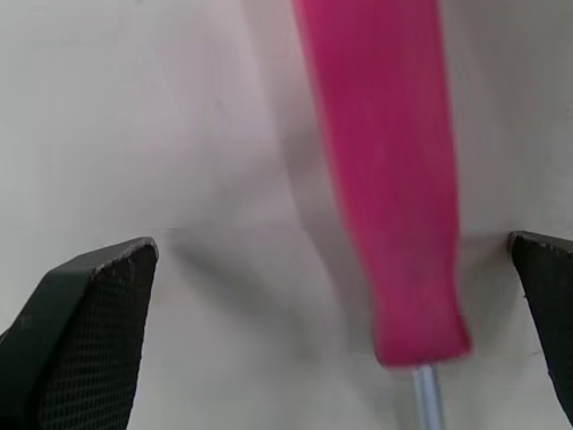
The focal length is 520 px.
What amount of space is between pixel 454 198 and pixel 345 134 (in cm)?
2.3

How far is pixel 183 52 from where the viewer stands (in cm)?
9.2

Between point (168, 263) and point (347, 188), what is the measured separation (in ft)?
0.139

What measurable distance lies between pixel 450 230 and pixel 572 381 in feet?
0.098

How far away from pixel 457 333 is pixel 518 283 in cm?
1.9

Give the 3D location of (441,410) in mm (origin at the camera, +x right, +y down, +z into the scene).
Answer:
(32, 40, 106)

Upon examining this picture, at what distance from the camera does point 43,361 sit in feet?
0.196

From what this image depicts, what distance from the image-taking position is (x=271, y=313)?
0.107 meters

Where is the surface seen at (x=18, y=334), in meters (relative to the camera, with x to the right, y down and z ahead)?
(-0.032, 0.014, 0.063)

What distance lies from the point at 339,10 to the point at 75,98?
0.052m

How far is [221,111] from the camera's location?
0.311ft

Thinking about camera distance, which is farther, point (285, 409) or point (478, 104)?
point (285, 409)

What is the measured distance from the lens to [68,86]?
95 mm

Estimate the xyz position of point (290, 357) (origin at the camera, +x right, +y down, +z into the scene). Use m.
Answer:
(0.001, 0.030, 0.110)

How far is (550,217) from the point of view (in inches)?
3.90

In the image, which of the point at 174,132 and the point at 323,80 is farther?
the point at 174,132

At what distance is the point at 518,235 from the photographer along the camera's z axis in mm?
96

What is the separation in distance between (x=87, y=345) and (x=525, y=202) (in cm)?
8.0

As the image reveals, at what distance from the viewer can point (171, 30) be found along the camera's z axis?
9.0cm

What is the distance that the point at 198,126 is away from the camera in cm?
9.6
